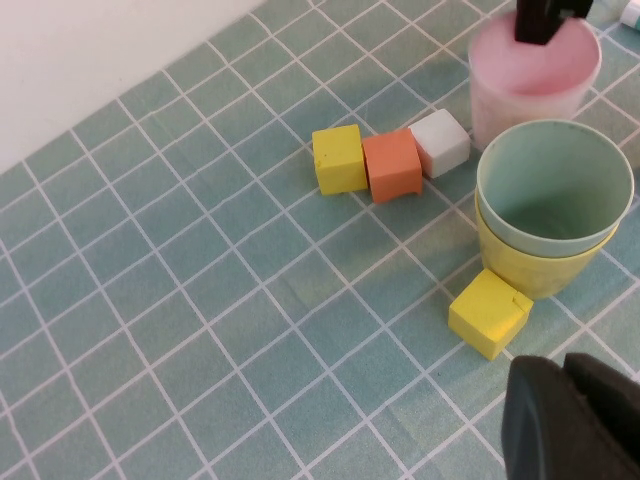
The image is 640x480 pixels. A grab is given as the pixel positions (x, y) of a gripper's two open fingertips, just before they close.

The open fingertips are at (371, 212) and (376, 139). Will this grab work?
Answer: Yes

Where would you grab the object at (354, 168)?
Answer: [[312, 186], [429, 190]]

